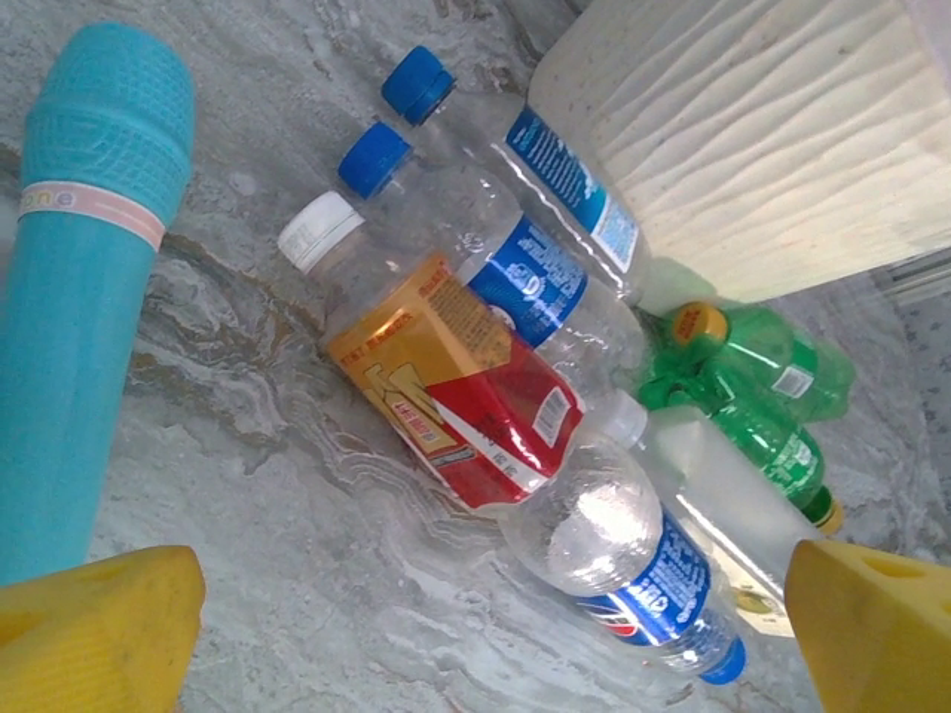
Input: Would moving the green bottle @ (x=748, y=340) rightward in the camera view bring it horizontally closer to the label @ (x=486, y=415)?
Output: No
Input: After spinning the image a half circle, would the green bottle @ (x=748, y=340) lie left or right of centre?
Output: Left
Input: Is the claim 'the green bottle @ (x=748, y=340) is nearer the camera than the label @ (x=486, y=415)' false?
Output: Yes
Input: Would the camera flash's light be weaker by the time it reached the label @ (x=486, y=415) than at the green bottle @ (x=748, y=340)?
Output: No
